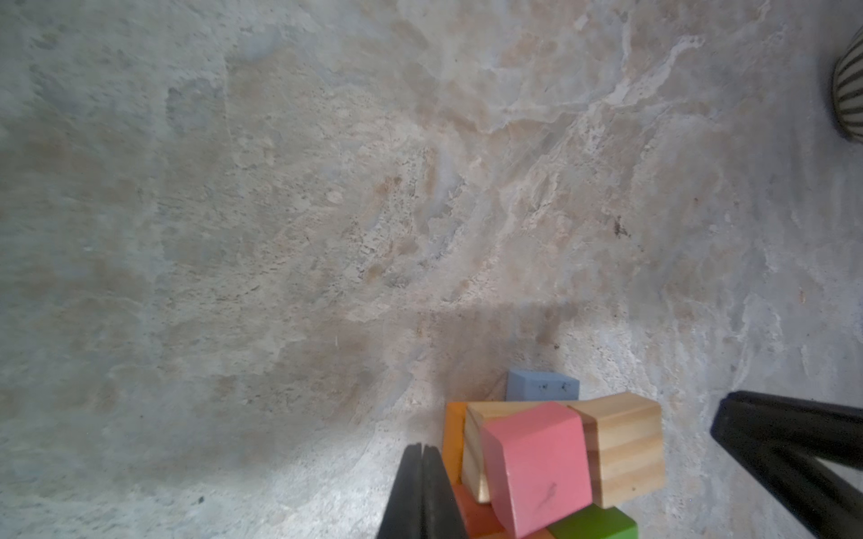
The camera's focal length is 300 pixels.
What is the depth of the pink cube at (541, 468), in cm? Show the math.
Actual size ≈ 3.3 cm
Edge pixels: (487, 478), (587, 461)
Apparent size = sqrt((587 - 487)^2 + (478 - 461)^2) = 101 px
Depth = focal length * actual size / apparent size = 300 * 3.3 / 101 = 9.8 cm
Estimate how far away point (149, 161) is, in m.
0.102
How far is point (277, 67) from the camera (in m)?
0.115
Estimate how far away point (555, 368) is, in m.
0.151
